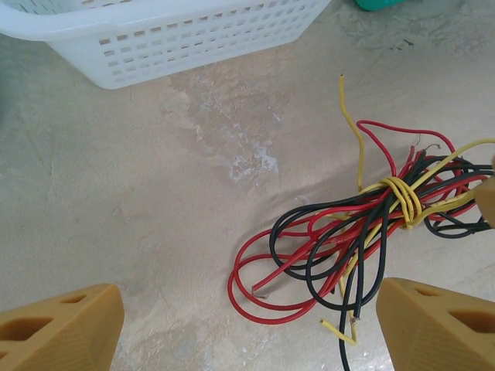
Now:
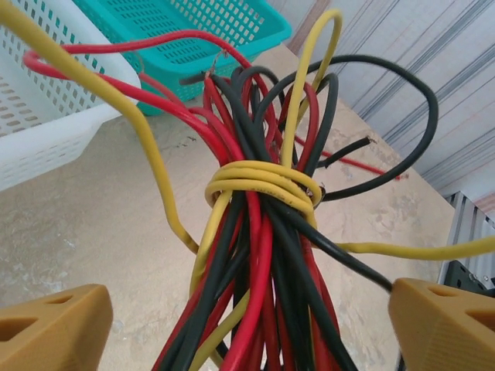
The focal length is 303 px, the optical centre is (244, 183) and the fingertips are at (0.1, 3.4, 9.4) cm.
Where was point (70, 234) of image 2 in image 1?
[278, 110]
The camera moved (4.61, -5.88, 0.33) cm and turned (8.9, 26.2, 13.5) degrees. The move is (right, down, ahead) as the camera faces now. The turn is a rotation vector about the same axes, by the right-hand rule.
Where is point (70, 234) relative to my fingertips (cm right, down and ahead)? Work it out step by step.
Match in image 1: (278, 110)
Lens distortion: small
Without the rotation = (278, 110) rotated by (-8.9, -26.2, -13.5) degrees = (123, 166)
Parallax in y = 166 - 234 = -68 px
Pixels from centre = 166 - 183 = -17 px
Depth = (focal length * move down - pixels from centre * move ahead) / parallax = (303 * (-5.88) - (-17) * 0.33) / (-68) = (-1781.64 - (-5.61)) / (-68) = -1776.03 / (-68) = 26.1 cm
Right of the camera: about -15.2 cm
Down from the camera: about 4.4 cm
From the fingertips = (right, down, depth) - fingertips = (-15.2, 4.4, 26.1) - (0.1, 3.4, 9.4) = (-15.3, 1.0, 16.7) cm
Between the fingers? no
